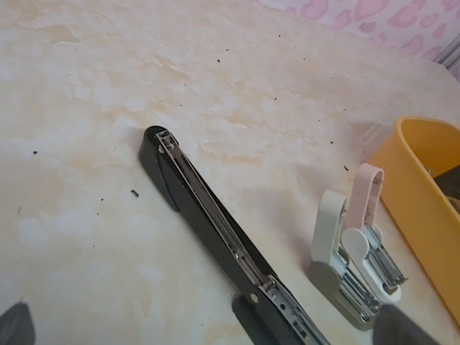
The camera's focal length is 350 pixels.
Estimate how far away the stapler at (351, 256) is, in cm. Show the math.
Physical size ~ 10.8 cm
Opposite edges: (339, 194), (367, 329)
Apparent size = sqrt((367 - 339)**2 + (329 - 194)**2) = 138 px
Depth = focal length * physical size / apparent size = 350 * 10.8 / 138 = 27.4 cm
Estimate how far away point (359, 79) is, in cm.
58.4
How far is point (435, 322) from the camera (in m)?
0.313
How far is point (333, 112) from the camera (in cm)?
47.7
